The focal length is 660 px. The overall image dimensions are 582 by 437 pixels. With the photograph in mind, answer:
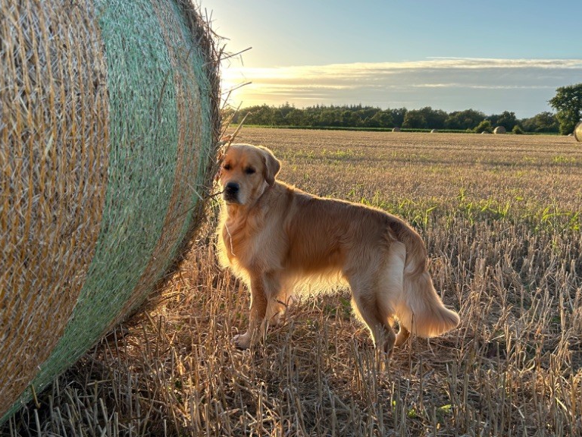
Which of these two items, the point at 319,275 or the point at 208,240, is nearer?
the point at 319,275

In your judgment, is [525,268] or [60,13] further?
[525,268]

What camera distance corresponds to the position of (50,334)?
8.78 ft

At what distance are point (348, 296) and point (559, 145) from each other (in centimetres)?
2588

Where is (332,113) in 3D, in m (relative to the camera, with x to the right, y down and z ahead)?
(3.57, -9.06, 56.79)

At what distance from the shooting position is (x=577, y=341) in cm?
443

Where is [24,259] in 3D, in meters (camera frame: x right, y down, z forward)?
(-0.93, 0.14, 2.34)

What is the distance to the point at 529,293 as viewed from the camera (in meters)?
5.24

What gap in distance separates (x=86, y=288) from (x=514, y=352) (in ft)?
8.32

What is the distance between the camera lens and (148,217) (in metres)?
3.13

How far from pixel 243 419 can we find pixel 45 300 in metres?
1.08

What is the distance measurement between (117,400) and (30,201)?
4.63 ft

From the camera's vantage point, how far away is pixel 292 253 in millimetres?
4510

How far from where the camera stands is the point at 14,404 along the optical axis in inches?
115

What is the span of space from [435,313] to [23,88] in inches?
112

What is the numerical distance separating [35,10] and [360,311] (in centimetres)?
260

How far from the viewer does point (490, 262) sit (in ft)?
20.3

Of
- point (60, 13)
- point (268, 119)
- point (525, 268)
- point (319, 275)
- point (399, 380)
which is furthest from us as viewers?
point (268, 119)

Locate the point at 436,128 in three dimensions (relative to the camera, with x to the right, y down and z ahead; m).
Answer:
(12.74, -7.88, 57.42)

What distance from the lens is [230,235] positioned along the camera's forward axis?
4575 millimetres

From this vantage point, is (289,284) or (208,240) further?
(208,240)

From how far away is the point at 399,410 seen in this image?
319cm

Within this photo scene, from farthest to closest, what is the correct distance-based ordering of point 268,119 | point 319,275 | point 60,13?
point 268,119, point 319,275, point 60,13
